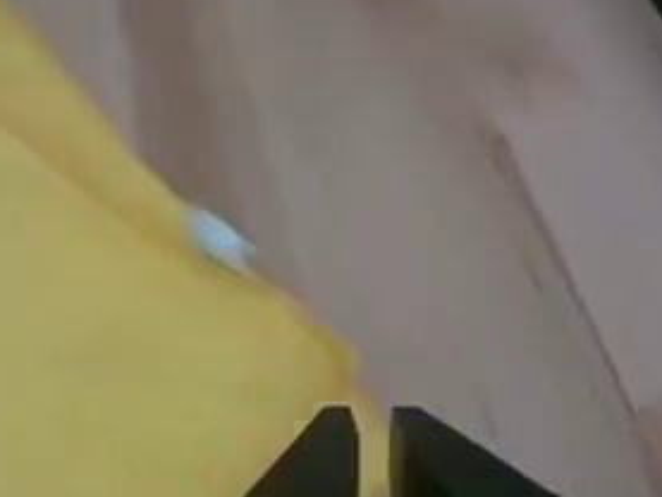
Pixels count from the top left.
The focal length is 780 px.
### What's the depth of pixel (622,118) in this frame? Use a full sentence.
The estimated depth of pixel (622,118) from the camera is 30.5cm.

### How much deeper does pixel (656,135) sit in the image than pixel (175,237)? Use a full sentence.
Depth-wise, pixel (656,135) exceeds pixel (175,237) by 5.6cm.

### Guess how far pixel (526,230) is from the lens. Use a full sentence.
From where the picture was taken, pixel (526,230) is about 26.8cm away.

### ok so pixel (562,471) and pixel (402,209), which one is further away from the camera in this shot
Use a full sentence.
Comparing pixel (562,471) with pixel (402,209), the object at greater depth is pixel (402,209).

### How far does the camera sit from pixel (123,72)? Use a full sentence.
The range from the camera to pixel (123,72) is 28.4cm.

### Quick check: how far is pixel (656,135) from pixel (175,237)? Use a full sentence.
From pixel (656,135) to pixel (175,237) it is 18.6cm.

